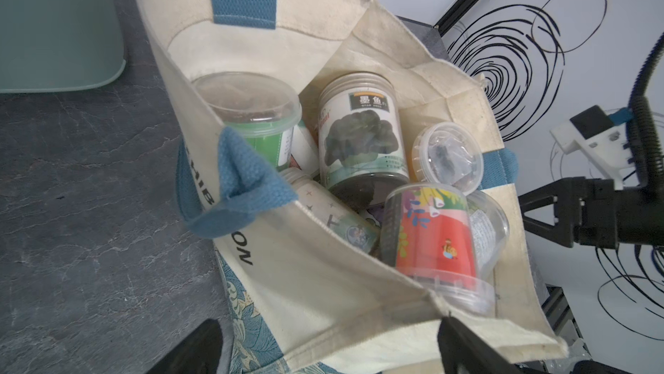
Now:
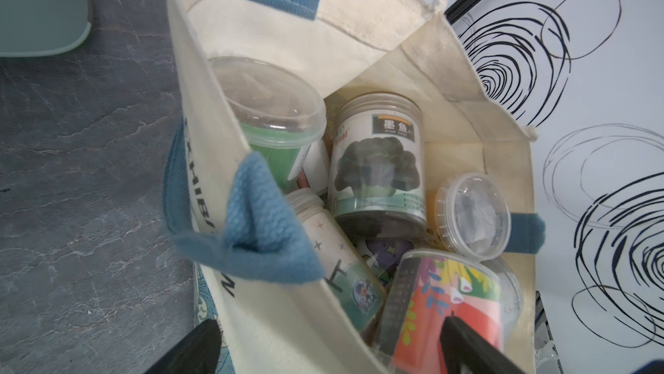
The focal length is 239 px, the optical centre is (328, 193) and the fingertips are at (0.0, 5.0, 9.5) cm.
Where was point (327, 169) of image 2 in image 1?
[316, 153]
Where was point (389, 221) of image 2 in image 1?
[376, 183]
